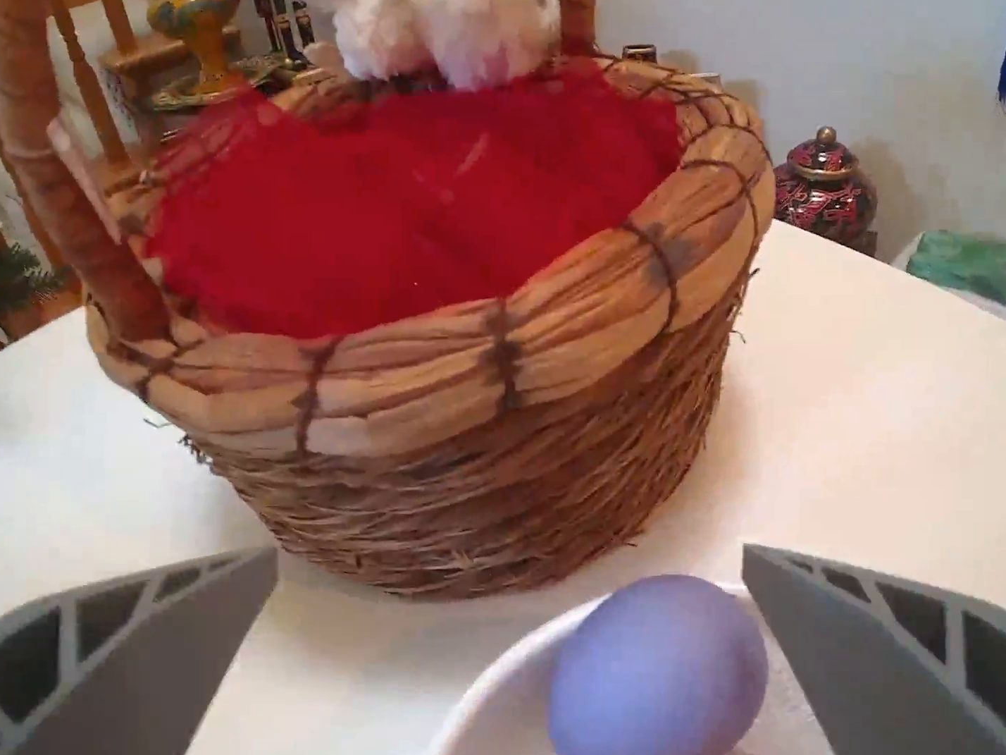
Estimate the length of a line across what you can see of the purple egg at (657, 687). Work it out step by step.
Real size ~ 3.9 cm
Edges: (587, 617), (723, 753)
Size in pixels = sqrt((723 - 587)**2 + (753 - 617)**2) = 192 px
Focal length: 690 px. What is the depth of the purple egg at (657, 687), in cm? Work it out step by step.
Depth = focal length * real size / size in pixels = 690 * 3.9 / 192 = 14.0 cm
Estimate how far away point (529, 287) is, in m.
0.151
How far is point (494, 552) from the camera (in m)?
0.205
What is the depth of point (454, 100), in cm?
28.3
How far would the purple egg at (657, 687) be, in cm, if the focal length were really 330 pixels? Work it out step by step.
Depth = focal length * real size / size in pixels = 330 * 3.9 / 192 = 6.7 cm
